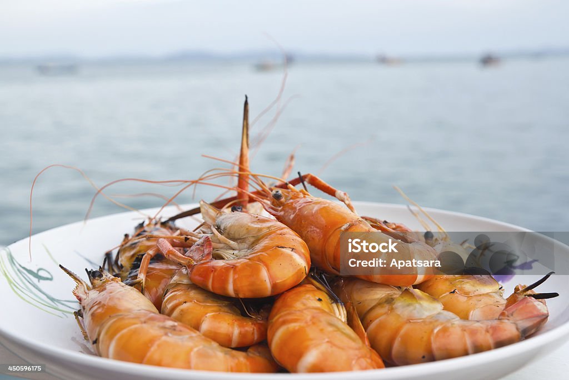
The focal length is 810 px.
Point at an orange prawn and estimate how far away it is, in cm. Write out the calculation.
Location: (433, 324)
Opposite edges: (340, 299), (539, 328)
Size in pixels = sqrt((539 - 340)^2 + (328 - 299)^2) = 201 px
Real size: about 9.5 cm
Depth = focal length * real size / size in pixels = 810 * 9.5 / 201 = 38.3 cm
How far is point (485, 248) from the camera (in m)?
0.505
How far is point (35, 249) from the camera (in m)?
0.504
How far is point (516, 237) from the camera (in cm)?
51.4
